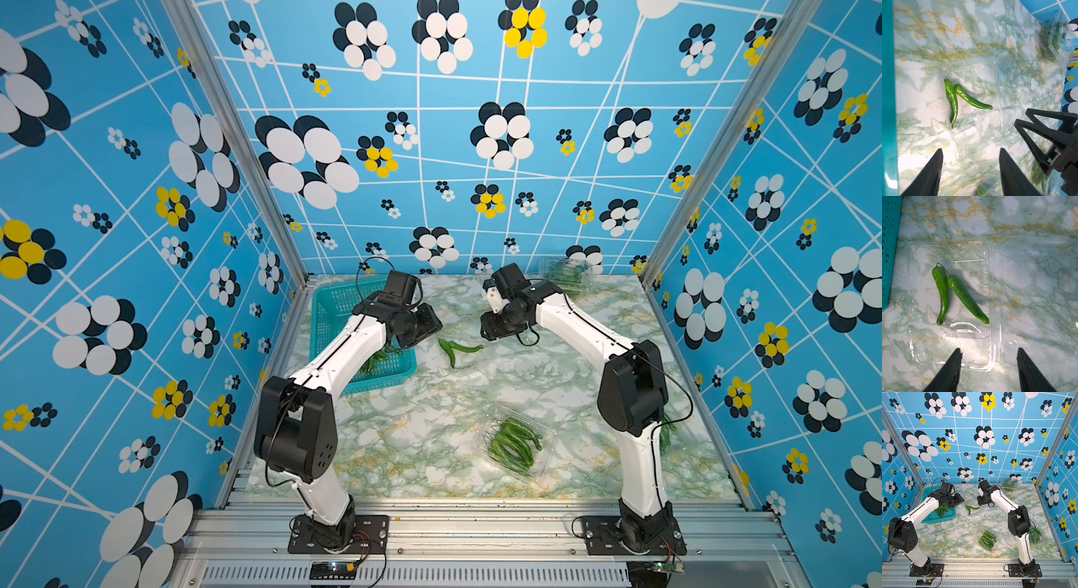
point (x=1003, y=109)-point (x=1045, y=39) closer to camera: point (x=1003, y=109)
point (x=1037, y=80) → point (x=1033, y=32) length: 6.9 in
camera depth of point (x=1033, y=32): 17.1 in
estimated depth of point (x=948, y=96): 9.6 in
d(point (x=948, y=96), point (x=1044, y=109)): 18.9 in
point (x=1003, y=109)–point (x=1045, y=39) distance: 12.3 in
